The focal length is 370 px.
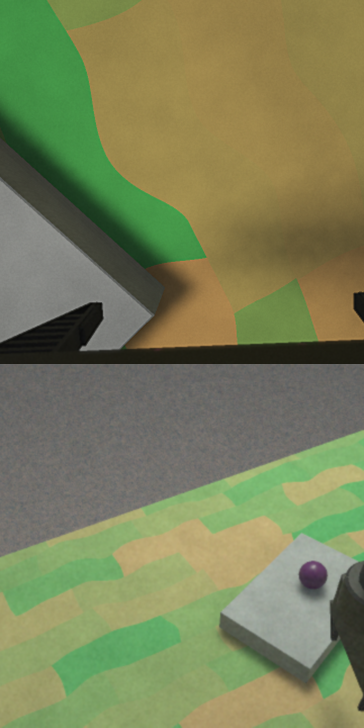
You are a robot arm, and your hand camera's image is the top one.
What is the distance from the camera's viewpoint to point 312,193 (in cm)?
20.7

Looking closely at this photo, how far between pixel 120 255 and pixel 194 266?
0.043 m

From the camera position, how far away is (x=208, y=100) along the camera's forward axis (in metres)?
0.207

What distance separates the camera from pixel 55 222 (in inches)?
7.58

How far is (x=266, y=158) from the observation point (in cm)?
20.8

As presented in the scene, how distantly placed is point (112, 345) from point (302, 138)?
14.9 cm

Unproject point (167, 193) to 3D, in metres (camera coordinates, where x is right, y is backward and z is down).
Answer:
(-0.008, -0.217, 0.007)

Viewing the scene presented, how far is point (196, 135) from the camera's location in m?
0.211

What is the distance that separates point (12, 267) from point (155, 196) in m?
0.079

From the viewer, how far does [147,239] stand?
222mm

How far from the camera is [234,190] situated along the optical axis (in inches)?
8.36

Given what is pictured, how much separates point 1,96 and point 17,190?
0.206 feet

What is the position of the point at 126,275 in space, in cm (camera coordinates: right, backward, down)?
(-2.9, -20.1, 4.9)

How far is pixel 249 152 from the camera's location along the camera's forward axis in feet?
0.684

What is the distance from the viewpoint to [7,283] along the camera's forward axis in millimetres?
195

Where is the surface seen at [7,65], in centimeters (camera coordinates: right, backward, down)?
(-9.5, -21.7, -6.4)
